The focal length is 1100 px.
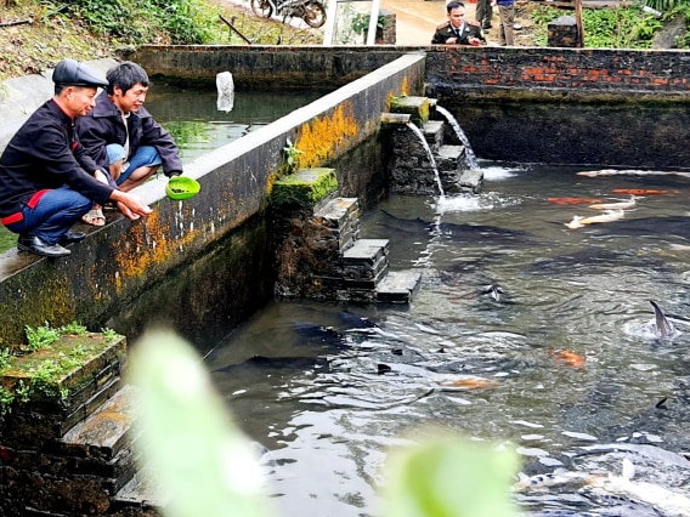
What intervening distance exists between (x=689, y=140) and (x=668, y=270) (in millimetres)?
4541

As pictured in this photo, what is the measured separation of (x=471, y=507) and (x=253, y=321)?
24.3 feet

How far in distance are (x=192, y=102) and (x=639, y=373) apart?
9301 mm

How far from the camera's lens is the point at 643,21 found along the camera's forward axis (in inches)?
722

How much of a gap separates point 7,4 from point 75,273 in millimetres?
11912

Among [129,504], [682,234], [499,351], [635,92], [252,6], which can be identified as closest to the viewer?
[129,504]

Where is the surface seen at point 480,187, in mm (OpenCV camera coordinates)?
(1451, -762, 11777)

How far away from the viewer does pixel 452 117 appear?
12.8 meters

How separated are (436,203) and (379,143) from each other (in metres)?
0.86

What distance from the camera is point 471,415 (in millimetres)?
6200

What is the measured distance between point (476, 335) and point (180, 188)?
7.82 feet

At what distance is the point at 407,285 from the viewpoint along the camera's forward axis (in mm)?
8128

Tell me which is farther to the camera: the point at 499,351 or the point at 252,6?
the point at 252,6

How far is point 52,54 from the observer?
50.0 feet

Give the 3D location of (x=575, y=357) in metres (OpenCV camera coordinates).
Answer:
(1.46, 0.63, 7.03)

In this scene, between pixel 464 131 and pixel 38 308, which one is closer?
pixel 38 308

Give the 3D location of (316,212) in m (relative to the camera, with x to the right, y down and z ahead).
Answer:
(-0.21, -0.34, 8.10)

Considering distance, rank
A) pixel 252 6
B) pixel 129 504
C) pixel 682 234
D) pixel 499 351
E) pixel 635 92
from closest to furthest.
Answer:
1. pixel 129 504
2. pixel 499 351
3. pixel 682 234
4. pixel 635 92
5. pixel 252 6

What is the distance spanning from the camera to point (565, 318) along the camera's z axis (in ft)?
25.3

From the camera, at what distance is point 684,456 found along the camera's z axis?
561 centimetres

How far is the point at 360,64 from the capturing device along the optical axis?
14.2 metres

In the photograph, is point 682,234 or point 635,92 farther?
point 635,92

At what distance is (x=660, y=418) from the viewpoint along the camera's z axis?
6148mm
